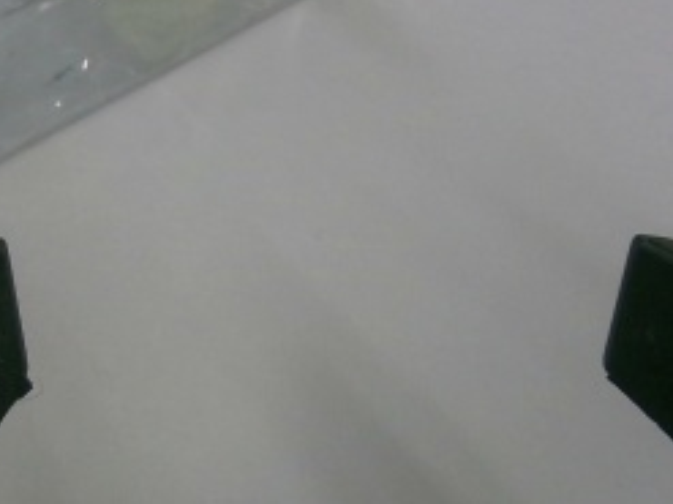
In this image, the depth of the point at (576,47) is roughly 26 centimeters.
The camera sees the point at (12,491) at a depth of 16 centimeters.
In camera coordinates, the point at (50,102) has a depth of 26 centimeters.
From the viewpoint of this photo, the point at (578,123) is 24 centimeters away.
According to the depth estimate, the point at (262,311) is 20 centimeters from the camera.
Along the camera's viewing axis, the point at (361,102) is 25 centimeters out.
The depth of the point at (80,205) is 23 centimeters.
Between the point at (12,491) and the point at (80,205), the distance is 11 centimeters.
